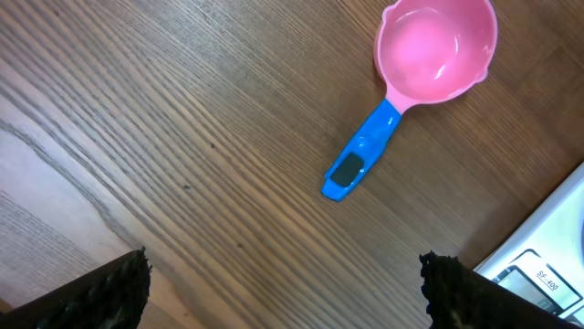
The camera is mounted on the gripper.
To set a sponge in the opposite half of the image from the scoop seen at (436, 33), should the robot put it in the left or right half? left
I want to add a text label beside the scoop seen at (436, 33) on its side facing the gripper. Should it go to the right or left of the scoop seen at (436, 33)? left
